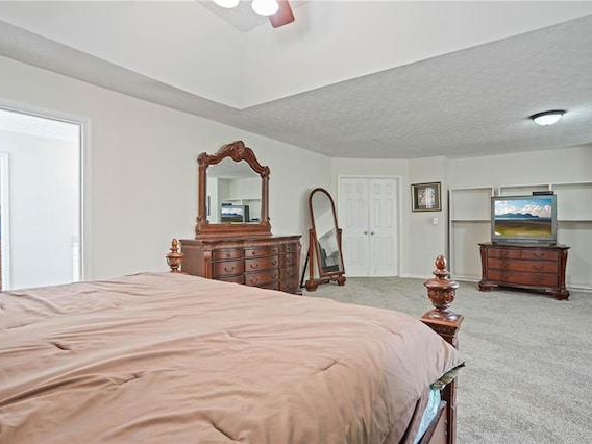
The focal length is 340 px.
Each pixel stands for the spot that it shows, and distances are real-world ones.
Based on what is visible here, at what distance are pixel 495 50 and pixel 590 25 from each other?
514 mm

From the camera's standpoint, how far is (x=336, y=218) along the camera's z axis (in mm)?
6344

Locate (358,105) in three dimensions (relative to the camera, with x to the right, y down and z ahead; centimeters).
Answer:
(67, -125, 364)

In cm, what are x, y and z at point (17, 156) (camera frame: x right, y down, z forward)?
(-383, -89, 455)

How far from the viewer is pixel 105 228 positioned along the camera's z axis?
10.0 feet

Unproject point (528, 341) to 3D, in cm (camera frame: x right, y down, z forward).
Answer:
(219, 112, 321)

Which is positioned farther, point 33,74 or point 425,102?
point 425,102

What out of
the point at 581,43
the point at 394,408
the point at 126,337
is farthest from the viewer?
the point at 581,43

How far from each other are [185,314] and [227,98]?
9.10ft

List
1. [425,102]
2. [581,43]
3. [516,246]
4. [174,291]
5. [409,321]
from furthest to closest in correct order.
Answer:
[516,246] > [425,102] > [581,43] > [174,291] > [409,321]

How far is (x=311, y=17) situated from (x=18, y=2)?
212 centimetres

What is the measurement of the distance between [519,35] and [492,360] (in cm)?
243

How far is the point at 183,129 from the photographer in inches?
149

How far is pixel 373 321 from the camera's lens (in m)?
1.19

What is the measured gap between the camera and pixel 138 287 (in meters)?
1.83

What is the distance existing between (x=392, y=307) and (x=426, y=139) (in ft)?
8.42

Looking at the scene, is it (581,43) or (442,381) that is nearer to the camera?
(442,381)

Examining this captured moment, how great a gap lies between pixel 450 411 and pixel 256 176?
3.85 metres

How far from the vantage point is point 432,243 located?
6.56m

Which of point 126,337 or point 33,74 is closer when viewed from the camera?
point 126,337

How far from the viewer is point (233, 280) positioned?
3862 millimetres

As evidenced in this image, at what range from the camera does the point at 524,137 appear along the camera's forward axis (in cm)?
494

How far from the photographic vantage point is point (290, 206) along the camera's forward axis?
557 centimetres
